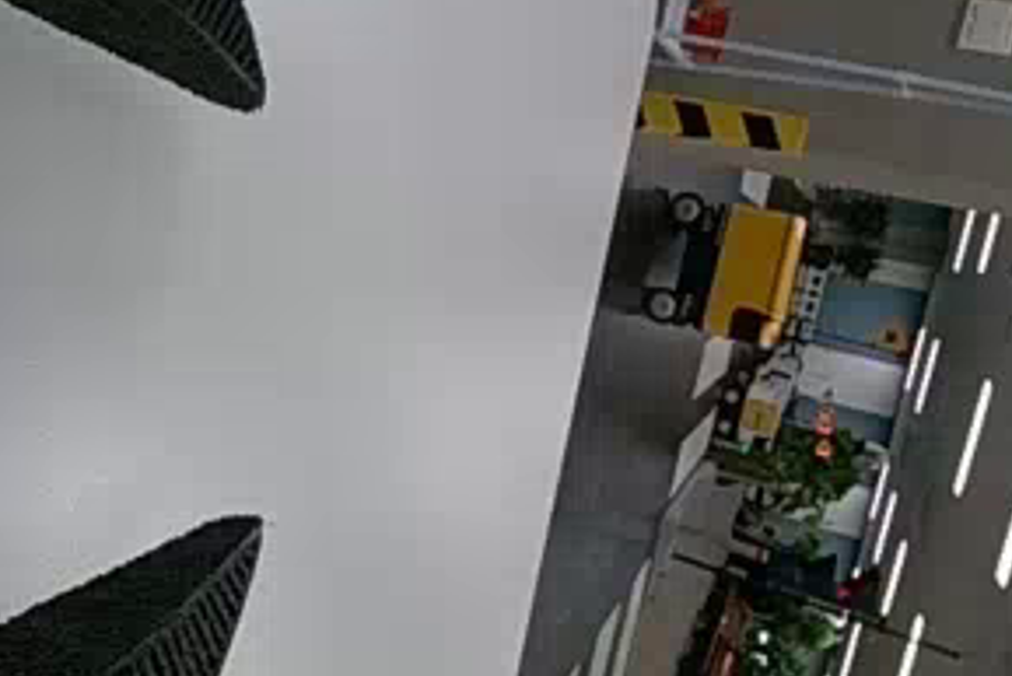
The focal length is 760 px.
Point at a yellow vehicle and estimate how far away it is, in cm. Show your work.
Position in the image: (726, 288)
Endpoints: (709, 330), (741, 205)
Apparent size = sqrt((741 - 709)**2 + (330 - 205)**2) = 129 px
Real size ~ 69.6 cm
Distance = focal length * real size / apparent size = 760 * 69.6 / 129 = 410.0 cm
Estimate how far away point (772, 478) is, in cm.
874.2
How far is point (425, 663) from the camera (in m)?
0.456
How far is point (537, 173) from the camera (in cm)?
44.0
